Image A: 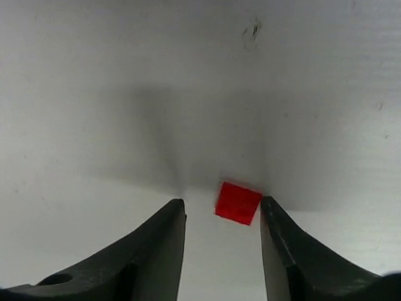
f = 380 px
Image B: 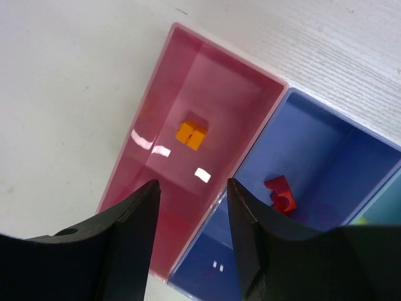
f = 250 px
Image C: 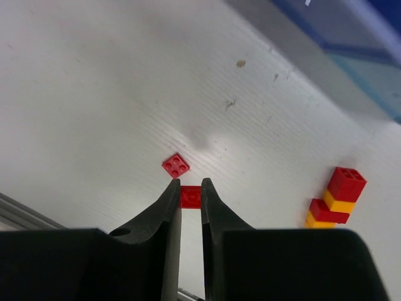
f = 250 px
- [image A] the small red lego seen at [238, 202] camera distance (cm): 15
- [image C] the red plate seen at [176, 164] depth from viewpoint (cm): 19
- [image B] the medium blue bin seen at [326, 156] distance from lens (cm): 21
